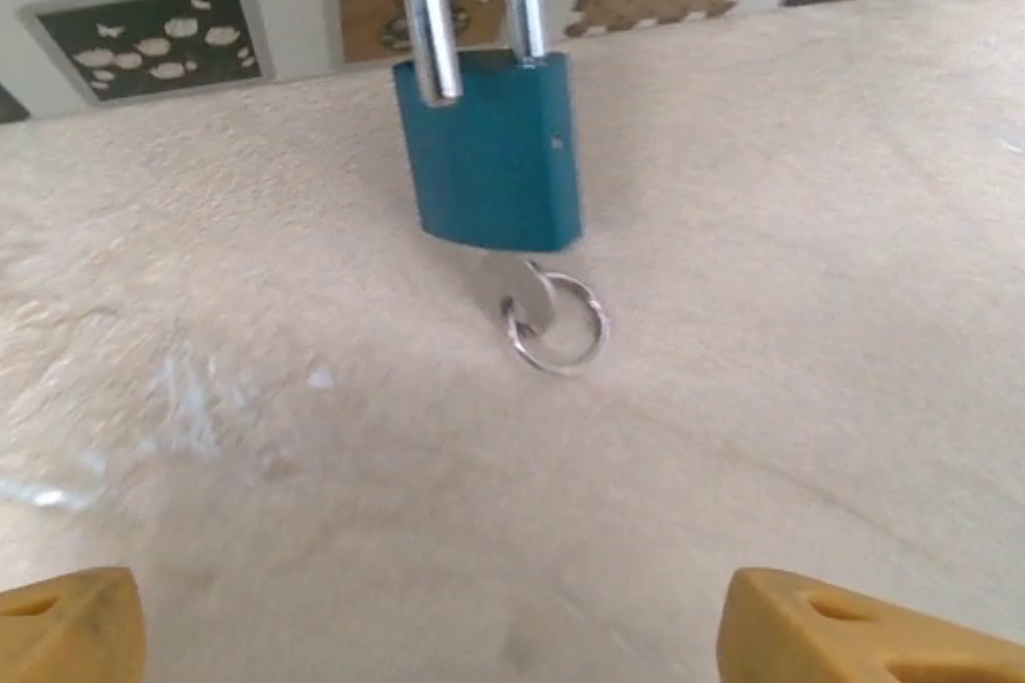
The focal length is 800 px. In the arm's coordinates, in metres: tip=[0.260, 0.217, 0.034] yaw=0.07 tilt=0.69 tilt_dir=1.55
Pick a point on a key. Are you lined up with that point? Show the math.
Key: at (537, 305)
Going straight down, the gripper lands at: (422, 586)
Gap right in the picture ≈ 0.018 m
Gap up in the picture ≈ 0.042 m
Picture right, in the arm's axes = (cos(yaw), sin(yaw)) = (cos(0.07), sin(0.07)) = (0.998, 0.070)
Picture up, in the arm's axes = (-sin(yaw), cos(yaw)) = (-0.070, 0.998)
Move = gap right × picture right + gap up × picture up = 0.018 × (0.998, 0.070) + 0.042 × (-0.070, 0.998) = (0.015, 0.043) m
Goal = tip + move = (0.260, 0.217) + (0.015, 0.043) = (0.275, 0.260) m
Length of the move = √(0.015² + 0.043²) = 0.046 m
Lined up (within 0.02 m)? 0.046 ≥ 0.02, so no
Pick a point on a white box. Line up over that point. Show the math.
White box: at (289, 27)
Going straight down, the gripper lands at: (422, 586)
Gap right in the picture ≈ -0.020 m
Gap up in the picture ≈ 0.078 m
Picture right, in the arm's axes = (cos(yaw), sin(yaw)) = (cos(0.07), sin(0.07)) = (0.998, 0.070)
Picture up, in the arm's axes = (-sin(yaw), cos(yaw)) = (-0.070, 0.998)
Move = gap right × picture right + gap up × picture up = -0.020 × (0.998, 0.070) + 0.078 × (-0.070, 0.998) = (-0.025, 0.076) m
Goal = tip + move = (0.260, 0.217) + (-0.025, 0.076) = (0.235, 0.293) m
Length of the move = √((-0.025)² + 0.076²) = 0.080 m
Lined up already (within 0.02 m)? 0.080 ≥ 0.02, so no
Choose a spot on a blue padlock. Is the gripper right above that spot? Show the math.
Blue padlock: at (489, 149)
Going straight down, the gripper lands at: (422, 586)
Gap right in the picture ≈ 0.007 m
Gap up in the picture ≈ 0.056 m
Picture right, in the arm's axes = (cos(yaw), sin(yaw)) = (cos(0.07), sin(0.07)) = (0.998, 0.070)
Picture up, in the arm's axes = (-sin(yaw), cos(yaw)) = (-0.070, 0.998)
Move = gap right × picture right + gap up × picture up = 0.007 × (0.998, 0.070) + 0.056 × (-0.070, 0.998) = (0.003, 0.056) m
Goal = tip + move = (0.260, 0.217) + (0.003, 0.056) = (0.263, 0.273) m
Length of the move = √(0.003² + 0.056²) = 0.056 m
Lined up (within 0.02 m)? 0.056 ≥ 0.02, so no
